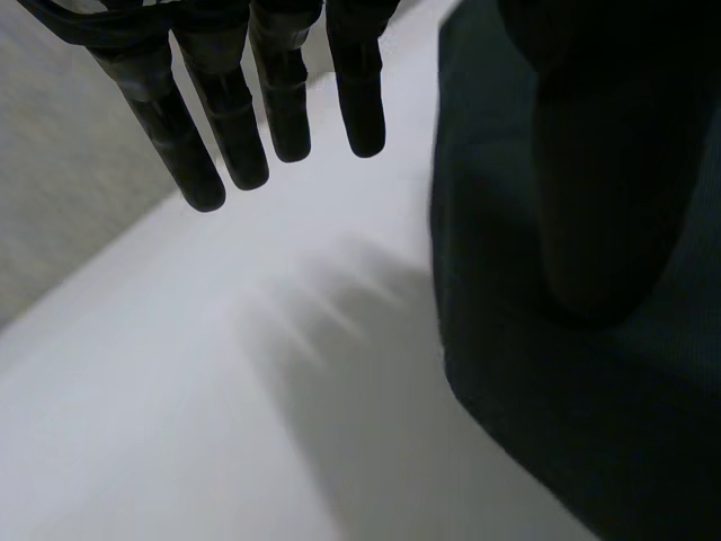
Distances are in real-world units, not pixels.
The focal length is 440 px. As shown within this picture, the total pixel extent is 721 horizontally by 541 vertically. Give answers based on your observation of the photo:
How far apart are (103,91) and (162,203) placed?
0.14 metres

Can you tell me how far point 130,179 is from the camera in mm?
564

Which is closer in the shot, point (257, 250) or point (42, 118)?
point (257, 250)

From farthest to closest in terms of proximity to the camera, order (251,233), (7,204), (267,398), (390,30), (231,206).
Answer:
1. (390,30)
2. (7,204)
3. (231,206)
4. (251,233)
5. (267,398)

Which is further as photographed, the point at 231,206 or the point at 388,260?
the point at 231,206

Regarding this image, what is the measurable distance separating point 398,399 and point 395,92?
33.9 centimetres

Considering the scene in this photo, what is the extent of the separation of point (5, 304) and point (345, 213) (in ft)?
1.63

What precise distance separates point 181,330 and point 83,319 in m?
0.19

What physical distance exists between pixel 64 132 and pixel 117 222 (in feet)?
0.39

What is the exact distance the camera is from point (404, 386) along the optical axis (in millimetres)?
181

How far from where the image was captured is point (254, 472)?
0.18 meters

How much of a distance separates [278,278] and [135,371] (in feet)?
0.38

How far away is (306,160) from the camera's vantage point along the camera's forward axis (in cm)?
42.0

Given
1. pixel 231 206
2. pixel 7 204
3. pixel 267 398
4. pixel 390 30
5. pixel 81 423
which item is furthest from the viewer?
pixel 390 30

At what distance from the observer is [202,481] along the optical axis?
0.20m

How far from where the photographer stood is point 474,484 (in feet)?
0.48

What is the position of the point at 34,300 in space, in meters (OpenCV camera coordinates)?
(-0.415, 0.033, 0.556)

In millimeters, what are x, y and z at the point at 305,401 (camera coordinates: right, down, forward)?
(-25, 57, 199)

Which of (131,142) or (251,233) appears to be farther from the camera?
(131,142)

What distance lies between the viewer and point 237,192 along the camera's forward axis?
17.94 inches

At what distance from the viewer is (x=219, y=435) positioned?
21.2 cm

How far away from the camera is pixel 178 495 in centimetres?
19.8

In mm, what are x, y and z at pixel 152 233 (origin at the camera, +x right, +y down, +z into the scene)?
(-242, -47, 510)
